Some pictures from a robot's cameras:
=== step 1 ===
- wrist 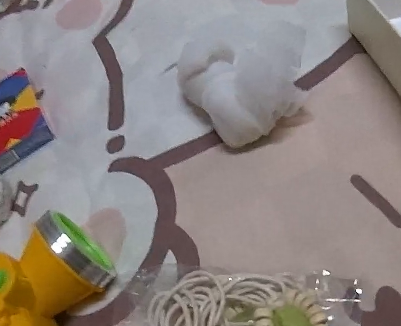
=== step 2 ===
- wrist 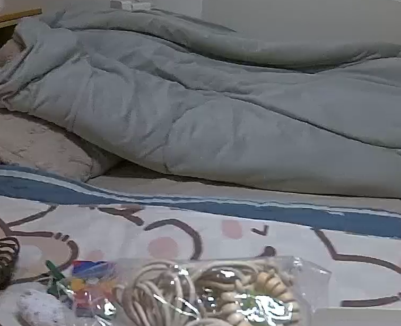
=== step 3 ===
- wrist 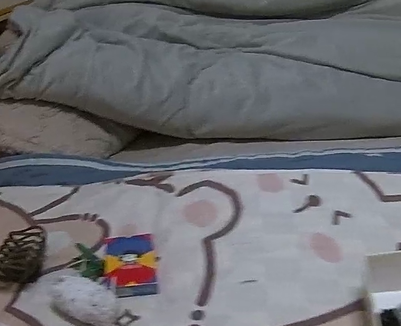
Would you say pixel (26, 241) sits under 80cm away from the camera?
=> Yes
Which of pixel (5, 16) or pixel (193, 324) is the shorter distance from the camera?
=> Pixel (193, 324)
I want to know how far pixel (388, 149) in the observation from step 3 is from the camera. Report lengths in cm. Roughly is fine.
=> 61cm
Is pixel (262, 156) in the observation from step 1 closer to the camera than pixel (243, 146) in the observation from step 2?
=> Yes
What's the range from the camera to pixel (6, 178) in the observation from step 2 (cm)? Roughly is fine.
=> 67cm
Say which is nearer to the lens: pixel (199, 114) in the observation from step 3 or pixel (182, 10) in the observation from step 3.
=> Pixel (199, 114) in the observation from step 3
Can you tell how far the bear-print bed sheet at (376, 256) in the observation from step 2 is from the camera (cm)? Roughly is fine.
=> 53cm
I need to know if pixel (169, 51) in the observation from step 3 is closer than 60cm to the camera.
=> No
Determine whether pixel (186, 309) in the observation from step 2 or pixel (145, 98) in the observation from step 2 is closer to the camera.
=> Pixel (186, 309) in the observation from step 2
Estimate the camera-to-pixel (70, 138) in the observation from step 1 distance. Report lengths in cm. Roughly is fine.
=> 27cm
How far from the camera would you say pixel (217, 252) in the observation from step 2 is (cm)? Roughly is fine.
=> 53cm
